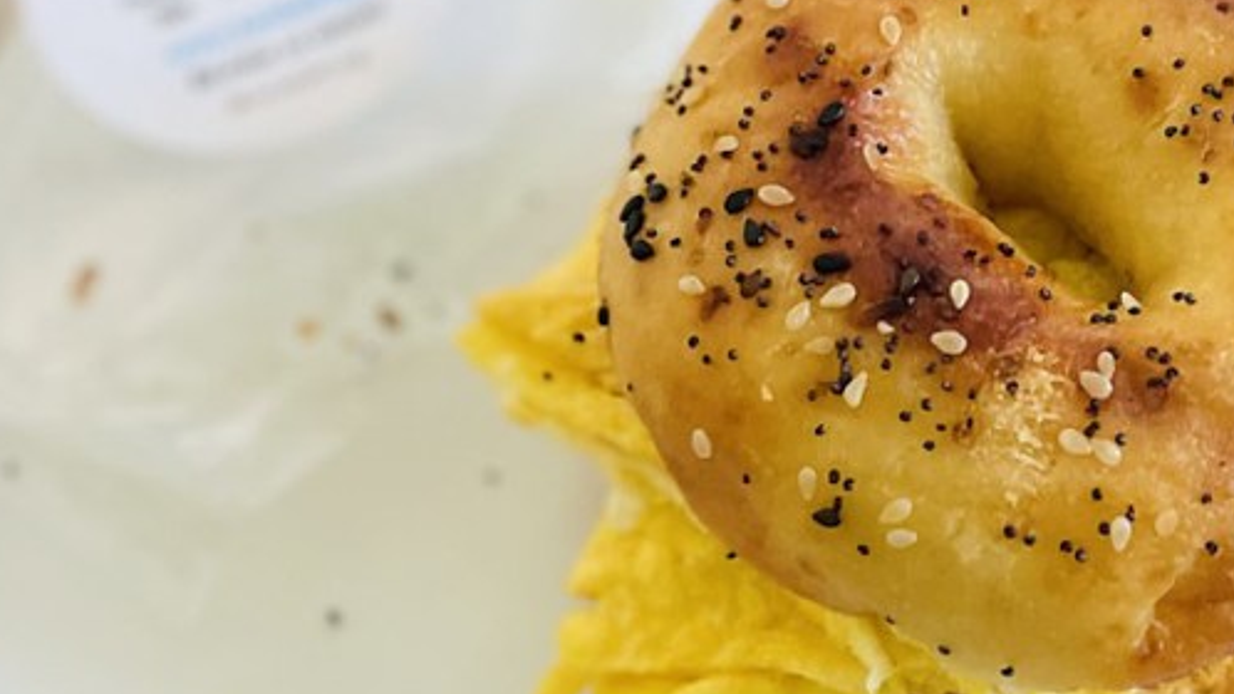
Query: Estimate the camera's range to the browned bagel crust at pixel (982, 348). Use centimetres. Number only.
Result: 29
